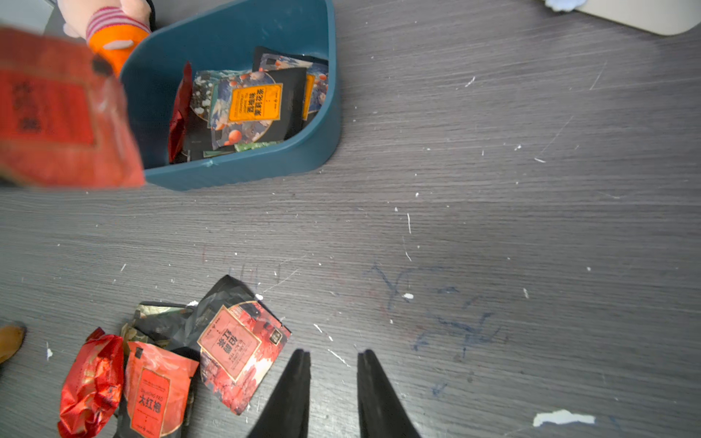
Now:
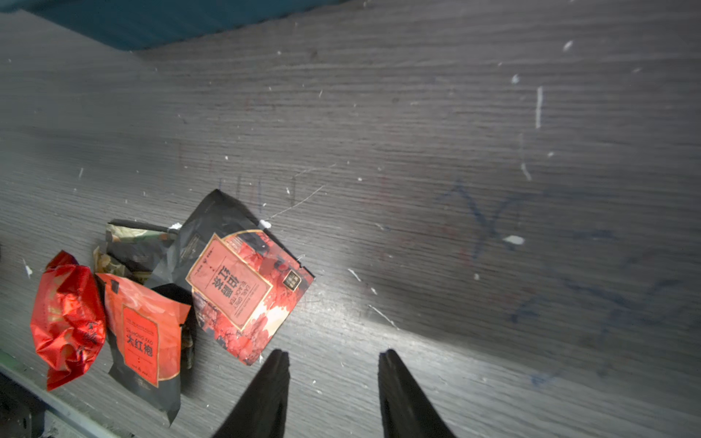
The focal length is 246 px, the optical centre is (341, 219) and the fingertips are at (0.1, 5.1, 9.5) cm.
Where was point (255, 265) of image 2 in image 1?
[250, 327]
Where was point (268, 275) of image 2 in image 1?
[259, 334]
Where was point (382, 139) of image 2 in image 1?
[332, 240]
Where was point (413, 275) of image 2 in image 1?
[354, 324]
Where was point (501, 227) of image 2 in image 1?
[400, 289]
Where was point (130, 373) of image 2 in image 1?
[132, 435]
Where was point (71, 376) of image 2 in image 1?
[85, 436]
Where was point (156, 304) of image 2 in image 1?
[172, 362]
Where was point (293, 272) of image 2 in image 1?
[277, 330]
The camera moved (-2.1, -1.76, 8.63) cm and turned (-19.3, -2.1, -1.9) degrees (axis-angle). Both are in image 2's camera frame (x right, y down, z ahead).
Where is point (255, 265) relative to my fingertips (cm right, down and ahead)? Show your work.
Same point in image 1: (250, 327)
Lens distortion: small, but non-square pixels can throw off triangulation
Depth ≈ 15.2 cm
Right of the camera ≈ -5.3 cm
Down from the camera ≈ 2.6 cm
From the fingertips = (right, down, depth) - fingertips = (-5.3, 2.6, 15.2) - (0.1, 5.1, 9.5) = (-5.4, -2.5, 5.7) cm
Is that point where the fingertips would close? no
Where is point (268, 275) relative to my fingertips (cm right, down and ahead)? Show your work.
Same point in image 1: (259, 334)
Lens distortion: small, but non-square pixels can throw off triangulation
Depth ≈ 15.1 cm
Right of the camera ≈ -4.4 cm
Down from the camera ≈ 3.2 cm
From the fingertips = (right, down, depth) - fingertips = (-4.4, 3.2, 15.1) - (0.1, 5.1, 9.5) = (-4.5, -1.9, 5.6) cm
Is that point where the fingertips would close? no
